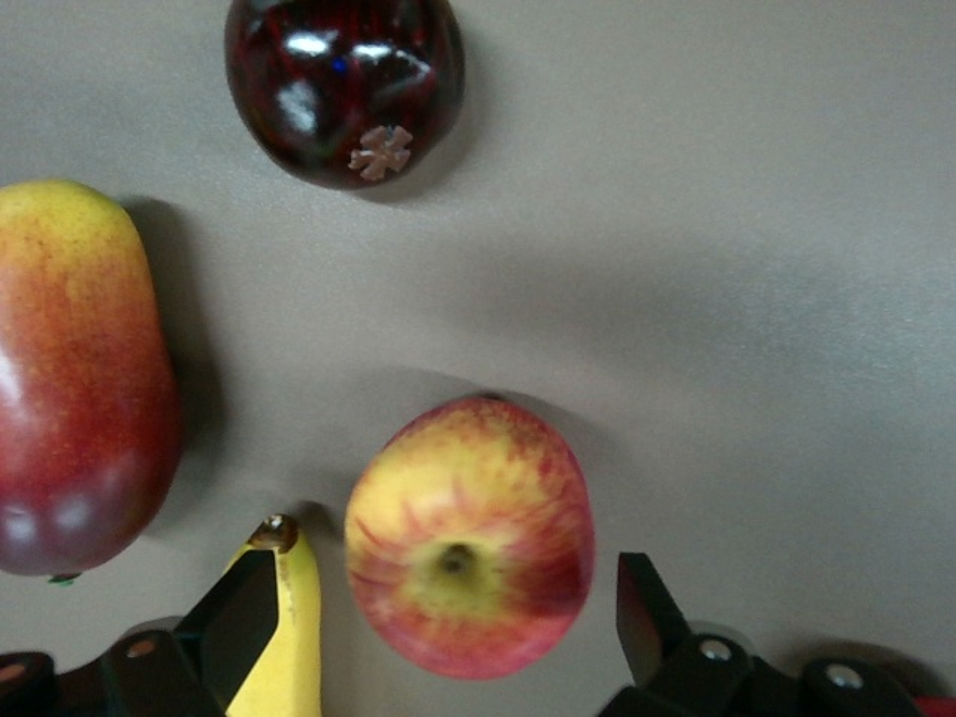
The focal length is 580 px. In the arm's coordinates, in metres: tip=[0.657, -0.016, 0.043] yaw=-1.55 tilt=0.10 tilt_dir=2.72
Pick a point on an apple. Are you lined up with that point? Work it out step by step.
Apple: pixel (471, 554)
Where the gripper would land: (446, 583)
Error right in the picture ~ 0.008 m
Error up in the picture ~ 0.018 m
Picture right, in the arm's axes = (cos(yaw), sin(yaw)) = (cos(-1.55), sin(-1.55)) = (0.021, -1.000)
Picture up, in the arm's axes = (-sin(yaw), cos(yaw)) = (1.000, 0.021)
Move = error right * picture right + error up * picture up = 0.008 * (0.021, -1.000) + 0.018 * (1.000, 0.021) = (0.018, -0.008) m
Goal = tip + move = (0.657, -0.016) + (0.018, -0.008) = (0.675, -0.024) m
Length of the move = sqrt(0.018**2 + (-0.008)**2) = 0.01970 m
Lined up (within 0.02 m)? 0.01970 < 0.02, so yes
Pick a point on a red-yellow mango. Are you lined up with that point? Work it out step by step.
Red-yellow mango: pixel (75, 396)
Where the gripper would land: (446, 583)
Error right in the picture ~ -0.100 m
Error up in the picture ~ 0.055 m
Picture right, in the arm's axes = (cos(yaw), sin(yaw)) = (cos(-1.55), sin(-1.55)) = (0.021, -1.000)
Picture up, in the arm's axes = (-sin(yaw), cos(yaw)) = (1.000, 0.021)
Move = error right * picture right + error up * picture up = -0.100 * (0.021, -1.000) + 0.055 * (1.000, 0.021) = (0.053, 0.101) m
Goal = tip + move = (0.657, -0.016) + (0.053, 0.101) = (0.710, 0.085) m
Length of the move = sqrt(0.053**2 + 0.101**2) = 0.114 m
Lined up (within 0.02 m)? 0.114 >= 0.02, so no
